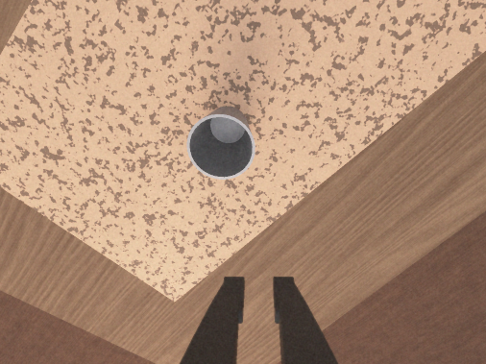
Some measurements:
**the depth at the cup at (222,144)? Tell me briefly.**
About 41.0 cm from the camera.

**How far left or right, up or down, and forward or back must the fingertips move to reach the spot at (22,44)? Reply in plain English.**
26.9 cm left, 9.2 cm up and 28.8 cm forward, relative to the hand.

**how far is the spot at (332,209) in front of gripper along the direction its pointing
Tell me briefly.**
Roughly 29.2 cm.

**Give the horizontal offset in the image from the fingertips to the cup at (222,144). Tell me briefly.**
Roughly 4.6 cm left for the cup at (222,144).

